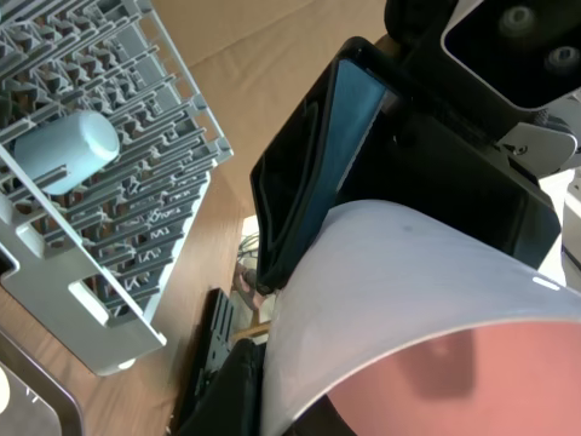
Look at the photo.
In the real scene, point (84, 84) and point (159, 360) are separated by 39 centimetres, point to point.
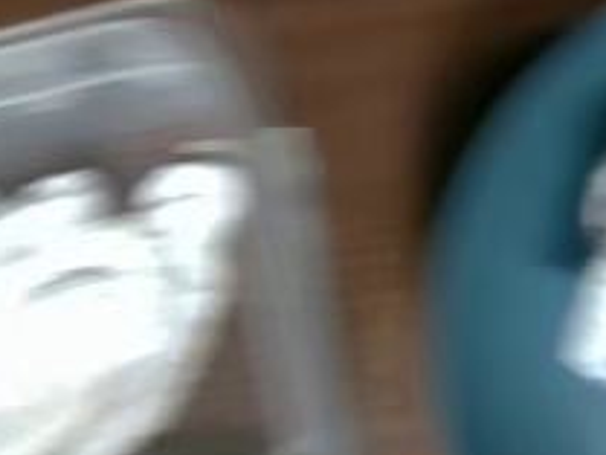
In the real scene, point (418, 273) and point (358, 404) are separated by 4 centimetres, point to point.
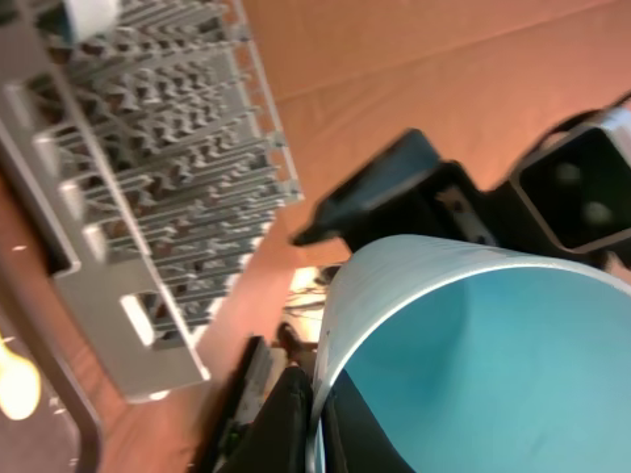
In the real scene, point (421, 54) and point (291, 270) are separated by 53 centimetres, point to point.
